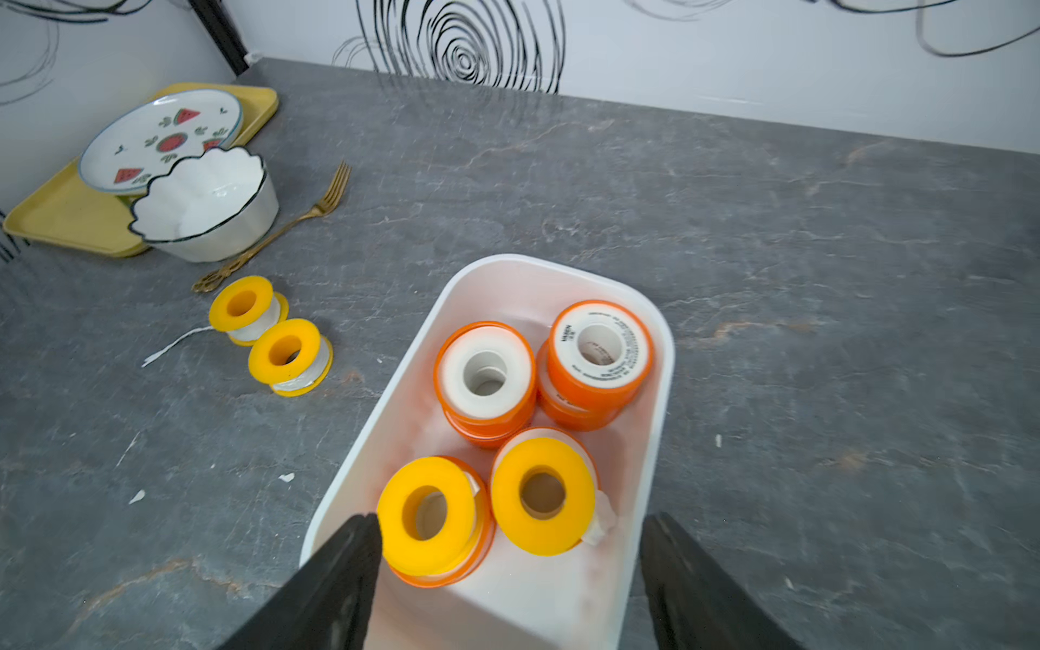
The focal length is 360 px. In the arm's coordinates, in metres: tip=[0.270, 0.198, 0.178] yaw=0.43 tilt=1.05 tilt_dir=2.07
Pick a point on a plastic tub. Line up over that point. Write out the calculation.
Plastic tub: at (528, 601)
Where the gripper would land: (536, 556)
Gap right in the image ≈ -0.009 m
Gap up in the image ≈ -0.019 m
Image right, in the arm's axes = (cos(yaw), sin(yaw)) = (cos(0.43), sin(0.43)) = (0.909, 0.417)
Image up, in the arm's axes = (-sin(yaw), cos(yaw)) = (-0.417, 0.909)
Move = gap right × image right + gap up × image up = -0.009 × (0.909, 0.417) + (-0.019) × (-0.417, 0.909) = (0.000, -0.021) m
Target = tip + move = (0.270, 0.198) + (0.000, -0.021) = (0.270, 0.177) m
Distance to move = √(0.000² + (-0.021)²) = 0.021 m
Lined up before moving (within 0.02 m)? 0.021 ≥ 0.02, so no
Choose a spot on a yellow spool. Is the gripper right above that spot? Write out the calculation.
Yellow spool: at (546, 526)
Where the gripper would land: (536, 556)
Gap right in the image ≈ 0.006 m
Gap up in the image ≈ 0.014 m
Image right, in the arm's axes = (cos(yaw), sin(yaw)) = (cos(0.43), sin(0.43)) = (0.909, 0.417)
Image up, in the arm's axes = (-sin(yaw), cos(yaw)) = (-0.417, 0.909)
Move = gap right × image right + gap up × image up = 0.006 × (0.909, 0.417) + 0.014 × (-0.417, 0.909) = (0.000, 0.015) m
Target = tip + move = (0.270, 0.198) + (0.000, 0.015) = (0.270, 0.213) m
Distance to move = √(0.000² + 0.015²) = 0.015 m
Lined up (within 0.02 m)? 0.015 < 0.02, so yes
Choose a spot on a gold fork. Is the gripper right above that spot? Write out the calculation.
Gold fork: at (211, 280)
Where the gripper would land: (536, 556)
Gap right in the image ≈ -0.333 m
Gap up in the image ≈ 0.231 m
Image right, in the arm's axes = (cos(yaw), sin(yaw)) = (cos(0.43), sin(0.43)) = (0.909, 0.417)
Image up, in the arm's axes = (-sin(yaw), cos(yaw)) = (-0.417, 0.909)
Move = gap right × image right + gap up × image up = -0.333 × (0.909, 0.417) + 0.231 × (-0.417, 0.909) = (-0.399, 0.071) m
Target = tip + move = (0.270, 0.198) + (-0.399, 0.071) = (-0.129, 0.269) m
Distance to move = √((-0.399)² + 0.071²) = 0.405 m
Lined up (within 0.02 m)? 0.405 ≥ 0.02, so no
